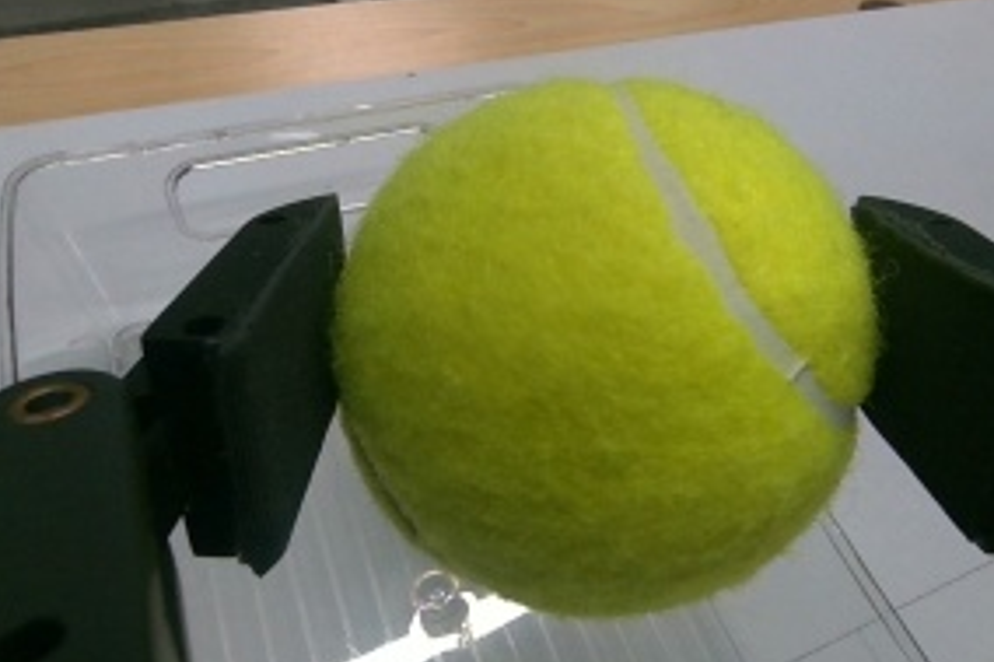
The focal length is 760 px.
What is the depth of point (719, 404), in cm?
7.9
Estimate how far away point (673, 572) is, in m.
0.085
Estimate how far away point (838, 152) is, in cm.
37.6
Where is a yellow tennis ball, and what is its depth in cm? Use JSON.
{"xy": [600, 345], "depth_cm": 7.8}
